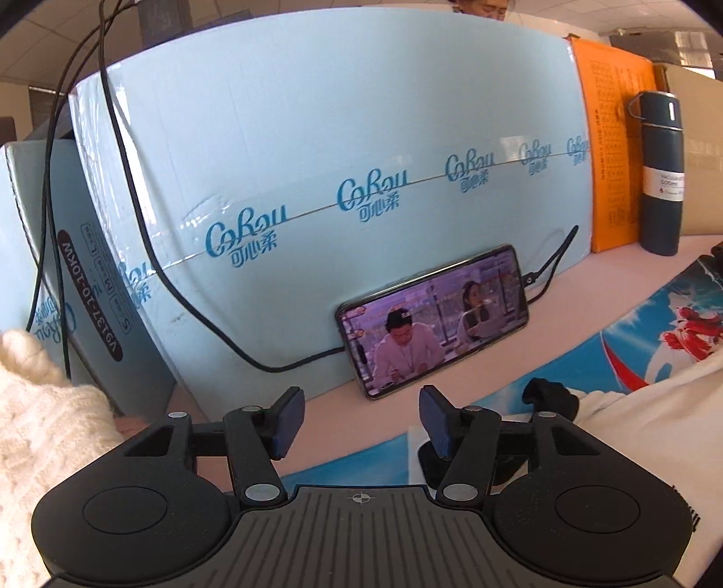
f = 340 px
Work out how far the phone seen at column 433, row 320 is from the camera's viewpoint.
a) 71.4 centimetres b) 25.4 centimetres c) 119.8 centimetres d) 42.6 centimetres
b
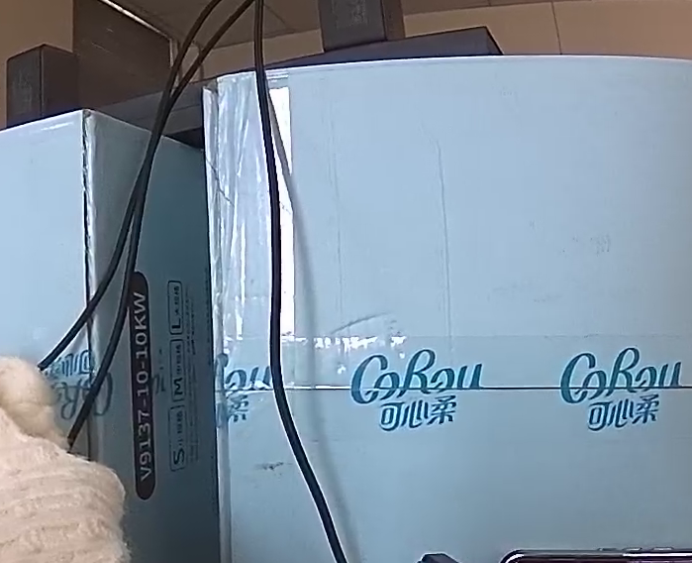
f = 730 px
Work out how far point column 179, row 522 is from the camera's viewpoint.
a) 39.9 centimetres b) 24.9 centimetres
a
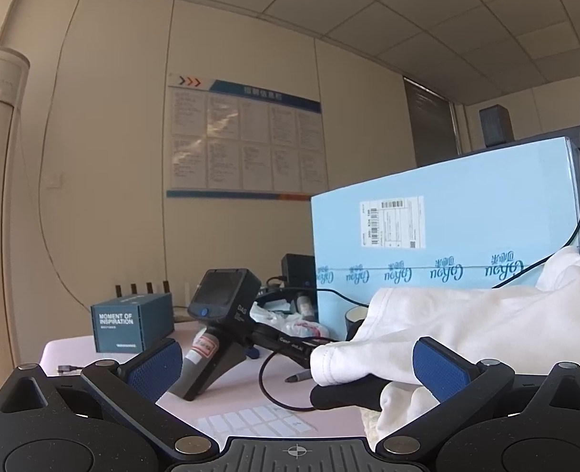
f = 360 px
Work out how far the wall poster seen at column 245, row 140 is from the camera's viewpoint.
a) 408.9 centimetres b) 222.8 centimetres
b
